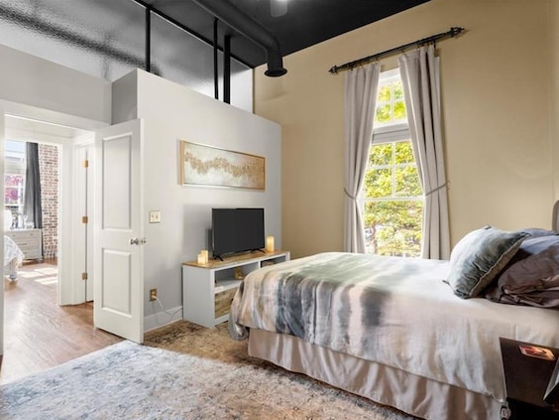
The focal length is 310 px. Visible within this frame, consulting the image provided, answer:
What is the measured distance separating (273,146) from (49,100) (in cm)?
288

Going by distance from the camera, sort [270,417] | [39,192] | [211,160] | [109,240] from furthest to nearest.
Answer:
1. [39,192]
2. [211,160]
3. [109,240]
4. [270,417]

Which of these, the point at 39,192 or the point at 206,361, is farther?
the point at 39,192

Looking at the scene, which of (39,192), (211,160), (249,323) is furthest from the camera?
(39,192)

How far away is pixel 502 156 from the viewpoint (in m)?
3.30

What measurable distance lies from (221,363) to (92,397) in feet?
2.86

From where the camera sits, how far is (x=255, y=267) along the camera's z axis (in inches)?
153

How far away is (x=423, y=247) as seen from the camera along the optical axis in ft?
11.8

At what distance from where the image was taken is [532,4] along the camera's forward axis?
3.13 metres

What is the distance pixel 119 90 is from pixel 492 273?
12.0ft

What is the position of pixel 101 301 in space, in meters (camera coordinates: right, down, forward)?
(-1.82, 0.93, 3.08)

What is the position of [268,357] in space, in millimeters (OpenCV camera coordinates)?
(-87, 1096, 2292)

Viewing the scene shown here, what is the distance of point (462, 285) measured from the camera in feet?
5.76

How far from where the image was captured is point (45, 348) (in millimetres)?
2634

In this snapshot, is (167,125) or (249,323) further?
(167,125)

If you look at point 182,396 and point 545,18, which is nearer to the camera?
point 182,396

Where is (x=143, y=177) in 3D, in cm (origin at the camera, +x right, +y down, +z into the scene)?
(-125, -30, 278)

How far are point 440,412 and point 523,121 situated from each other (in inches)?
116

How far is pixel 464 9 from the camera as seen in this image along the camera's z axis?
348 cm

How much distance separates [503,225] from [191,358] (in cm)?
330

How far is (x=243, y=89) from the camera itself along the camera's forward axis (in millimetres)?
5070

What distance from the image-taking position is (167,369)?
7.49 feet

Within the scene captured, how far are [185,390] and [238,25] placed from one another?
3324 millimetres
